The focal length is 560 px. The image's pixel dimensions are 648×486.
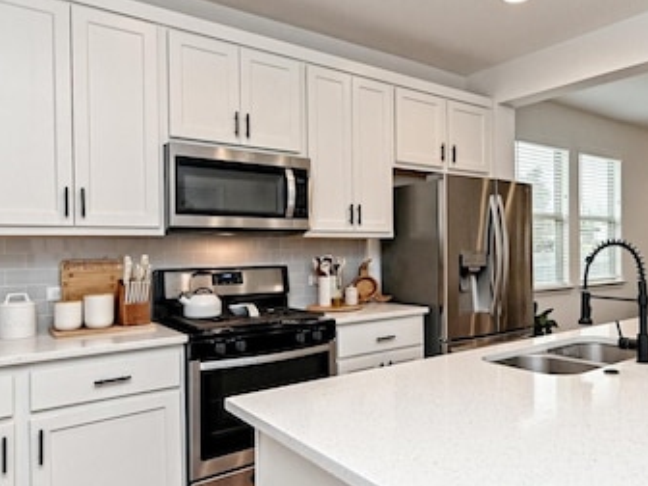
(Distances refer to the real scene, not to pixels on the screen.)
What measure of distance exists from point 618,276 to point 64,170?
5.33m

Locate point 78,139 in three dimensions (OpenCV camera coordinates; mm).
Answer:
(-1026, -445, 2671)

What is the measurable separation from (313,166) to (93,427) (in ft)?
5.45

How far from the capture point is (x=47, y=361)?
2.37 meters

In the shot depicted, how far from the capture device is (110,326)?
2.88 m

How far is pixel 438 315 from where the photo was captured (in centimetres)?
337

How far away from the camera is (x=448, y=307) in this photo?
3.37 m

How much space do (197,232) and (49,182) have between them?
0.66 m

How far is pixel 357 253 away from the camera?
12.5ft

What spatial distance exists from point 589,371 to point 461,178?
74.6 inches

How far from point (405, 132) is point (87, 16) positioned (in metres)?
1.80

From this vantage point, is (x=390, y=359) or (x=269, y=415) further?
(x=390, y=359)

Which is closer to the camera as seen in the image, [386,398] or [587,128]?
[386,398]

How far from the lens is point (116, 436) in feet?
8.22

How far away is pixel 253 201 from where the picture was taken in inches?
119

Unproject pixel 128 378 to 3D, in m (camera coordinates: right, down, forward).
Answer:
(-0.79, 0.57, 2.52)

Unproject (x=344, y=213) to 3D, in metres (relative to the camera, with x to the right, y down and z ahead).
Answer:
(0.14, -0.18, 3.37)

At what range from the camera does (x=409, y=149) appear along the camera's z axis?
358 cm

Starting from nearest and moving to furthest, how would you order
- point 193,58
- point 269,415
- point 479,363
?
point 269,415
point 479,363
point 193,58

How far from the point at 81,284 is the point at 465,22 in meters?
2.52

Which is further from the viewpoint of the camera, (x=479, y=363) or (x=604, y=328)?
(x=604, y=328)

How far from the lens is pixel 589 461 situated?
99cm

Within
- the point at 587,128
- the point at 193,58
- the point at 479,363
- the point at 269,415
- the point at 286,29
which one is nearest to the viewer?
the point at 269,415
